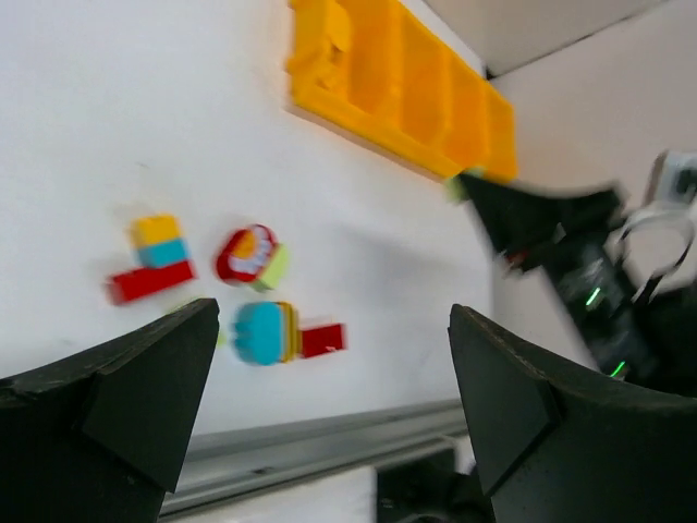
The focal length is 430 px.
In camera coordinates, point (x=497, y=111) has a depth of 800 millimeters.
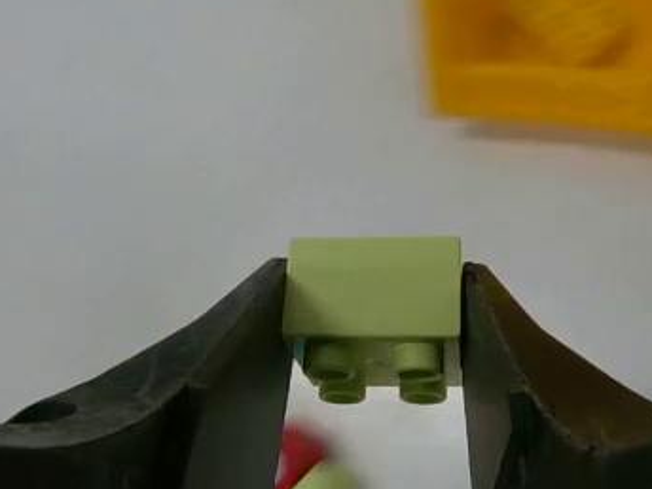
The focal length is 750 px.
In camera coordinates, point (x=342, y=76) has a depth of 408 millimeters.
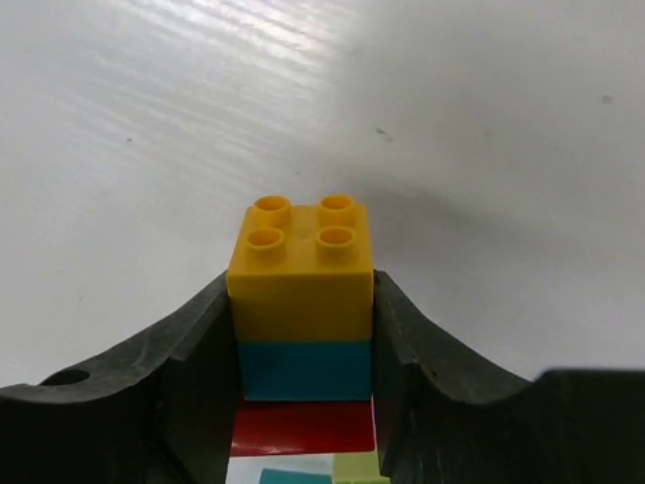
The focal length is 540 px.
In camera coordinates, point (x=148, y=202) has a depth of 209 millimeters.
